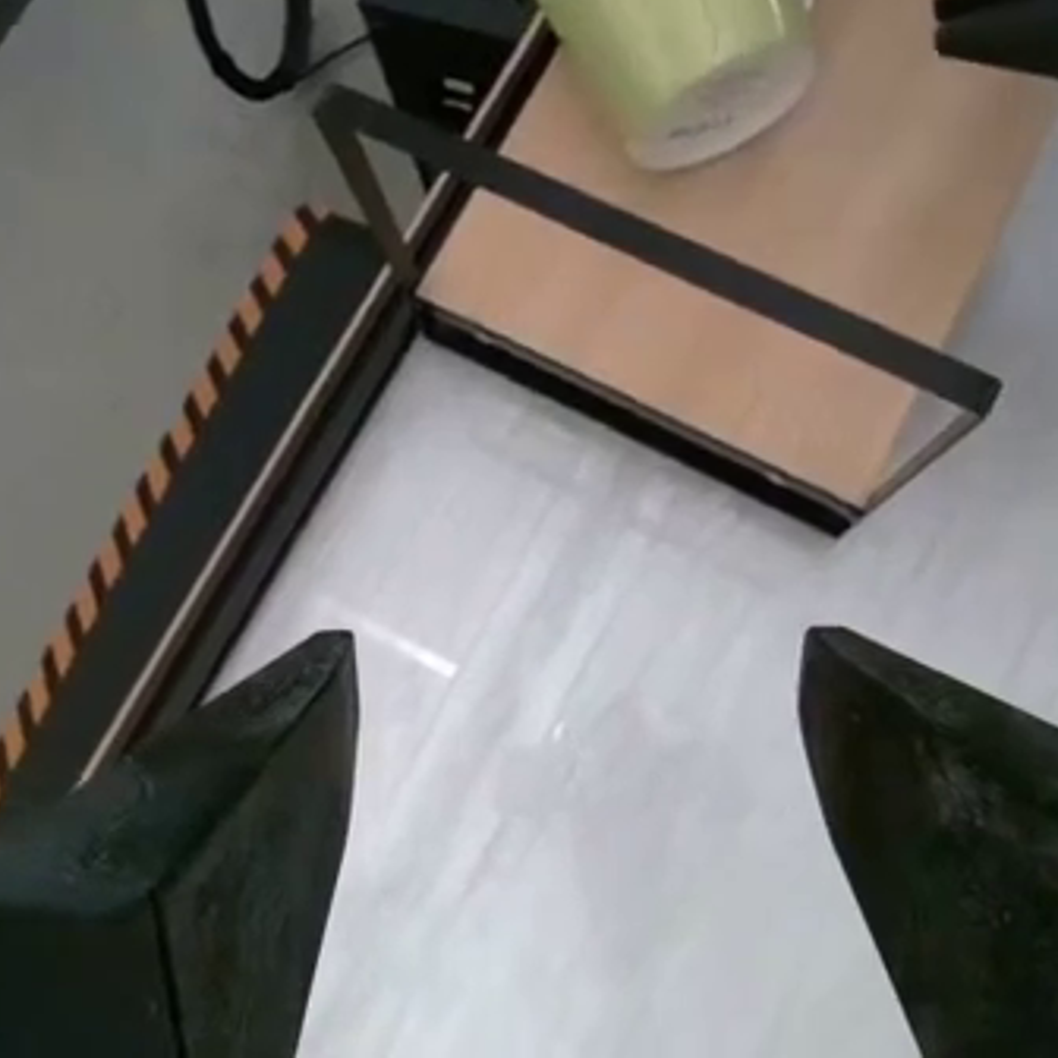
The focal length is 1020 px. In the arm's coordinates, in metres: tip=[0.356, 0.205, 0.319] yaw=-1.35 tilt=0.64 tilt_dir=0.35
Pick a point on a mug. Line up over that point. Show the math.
Mug: at (678, 1)
Going straight down, the gripper lands at: (597, 767)
Error right in the image ≈ 0.038 m
Error up in the image ≈ 0.253 m
Image right, in the arm's axes = (cos(yaw), sin(yaw)) = (cos(-1.35), sin(-1.35)) = (0.219, -0.976)
Image up, in the arm's axes = (-sin(yaw), cos(yaw)) = (0.976, 0.219)
Move = error right * image right + error up * image up = 0.038 * (0.219, -0.976) + 0.253 * (0.976, 0.219) = (0.255, 0.018) m
New position = tip + move = (0.356, 0.205) + (0.255, 0.018) = (0.611, 0.223) m
Distance to move = sqrt(0.255^2 + 0.018^2) = 0.256 m
Already lined up (within 0.02 m)? 0.256 >= 0.02, so no
